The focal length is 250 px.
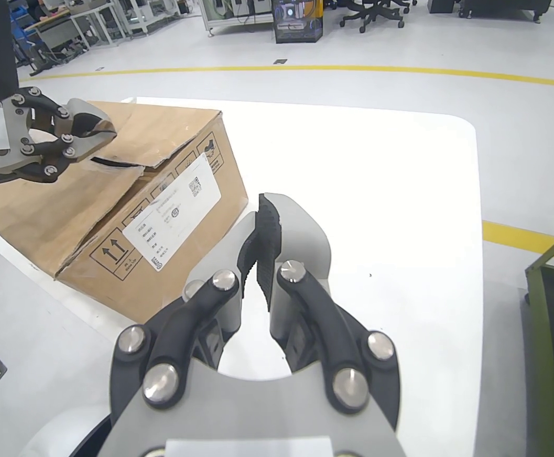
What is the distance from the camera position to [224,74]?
2.323 m

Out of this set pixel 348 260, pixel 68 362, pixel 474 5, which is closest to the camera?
pixel 348 260

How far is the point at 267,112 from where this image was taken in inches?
23.38

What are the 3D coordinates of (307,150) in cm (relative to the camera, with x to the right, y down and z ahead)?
(5.6, -15.0, 48.5)

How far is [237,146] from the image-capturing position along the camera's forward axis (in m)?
0.525

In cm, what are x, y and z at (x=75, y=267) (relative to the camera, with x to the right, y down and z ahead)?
(-16.8, 3.3, 19.6)

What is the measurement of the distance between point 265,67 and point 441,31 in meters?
1.775

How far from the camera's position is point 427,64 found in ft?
6.286

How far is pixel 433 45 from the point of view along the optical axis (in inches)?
83.74

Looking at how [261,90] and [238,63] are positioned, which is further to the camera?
[238,63]

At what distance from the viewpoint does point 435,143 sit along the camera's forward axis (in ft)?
1.469

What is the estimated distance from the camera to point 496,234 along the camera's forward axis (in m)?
0.993

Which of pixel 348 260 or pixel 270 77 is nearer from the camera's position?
pixel 348 260

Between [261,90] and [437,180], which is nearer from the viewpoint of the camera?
[437,180]

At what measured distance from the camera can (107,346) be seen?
3.047ft

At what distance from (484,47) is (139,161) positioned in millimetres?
2966

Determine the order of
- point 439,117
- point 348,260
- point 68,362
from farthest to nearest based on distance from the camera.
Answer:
point 68,362 → point 439,117 → point 348,260

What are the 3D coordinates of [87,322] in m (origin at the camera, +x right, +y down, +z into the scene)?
(-0.266, 0.133, 0.334)

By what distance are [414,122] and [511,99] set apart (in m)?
1.699

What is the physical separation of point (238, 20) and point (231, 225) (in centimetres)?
367.4

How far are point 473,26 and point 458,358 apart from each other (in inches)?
135.91

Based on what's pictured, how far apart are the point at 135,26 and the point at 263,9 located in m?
2.628

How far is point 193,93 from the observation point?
2.188 m
